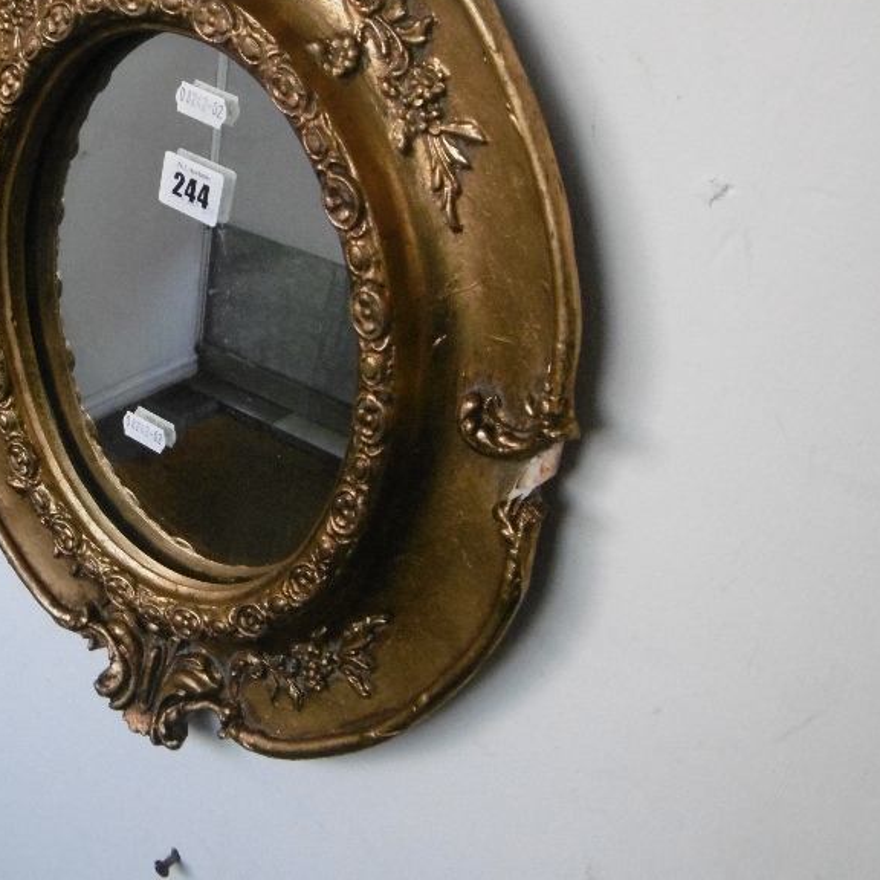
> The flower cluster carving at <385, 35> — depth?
around 69.6 cm
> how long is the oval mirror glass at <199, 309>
around 30.4 cm
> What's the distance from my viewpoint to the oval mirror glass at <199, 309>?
around 84.8 cm
